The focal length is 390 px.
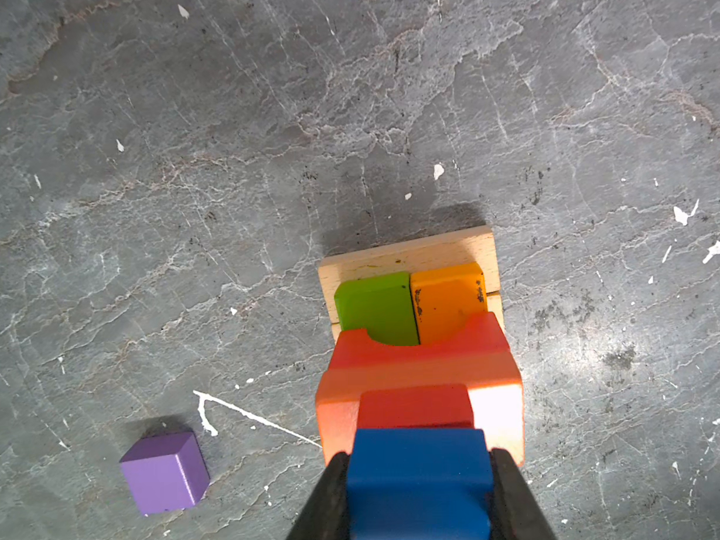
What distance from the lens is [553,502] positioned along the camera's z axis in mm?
207

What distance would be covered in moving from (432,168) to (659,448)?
0.183 m

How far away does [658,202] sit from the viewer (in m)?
0.155

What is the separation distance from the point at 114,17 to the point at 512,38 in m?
0.156

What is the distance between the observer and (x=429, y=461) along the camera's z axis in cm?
8.1

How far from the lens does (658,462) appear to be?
0.192m

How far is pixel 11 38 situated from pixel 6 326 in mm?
119

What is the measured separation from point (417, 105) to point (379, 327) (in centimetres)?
8.6

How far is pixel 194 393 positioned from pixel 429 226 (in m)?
0.139

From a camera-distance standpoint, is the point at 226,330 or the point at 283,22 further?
the point at 226,330

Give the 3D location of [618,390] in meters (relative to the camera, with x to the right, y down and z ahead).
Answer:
(0.131, 0.057, 0.183)

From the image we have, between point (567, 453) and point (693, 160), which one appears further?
point (567, 453)

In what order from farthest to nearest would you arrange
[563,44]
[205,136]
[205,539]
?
1. [205,539]
2. [205,136]
3. [563,44]

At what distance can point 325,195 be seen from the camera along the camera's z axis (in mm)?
175

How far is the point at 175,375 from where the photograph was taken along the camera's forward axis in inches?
8.29

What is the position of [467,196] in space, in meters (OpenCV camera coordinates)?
(0.048, -0.030, 0.166)

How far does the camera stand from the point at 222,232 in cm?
18.6

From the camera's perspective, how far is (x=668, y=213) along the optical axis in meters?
0.156

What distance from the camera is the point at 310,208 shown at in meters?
0.177

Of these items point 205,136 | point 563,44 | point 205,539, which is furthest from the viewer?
point 205,539

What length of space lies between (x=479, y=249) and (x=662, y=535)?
198 mm

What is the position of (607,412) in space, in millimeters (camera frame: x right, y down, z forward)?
(127, 68, 187)

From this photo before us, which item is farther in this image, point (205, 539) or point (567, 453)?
point (205, 539)
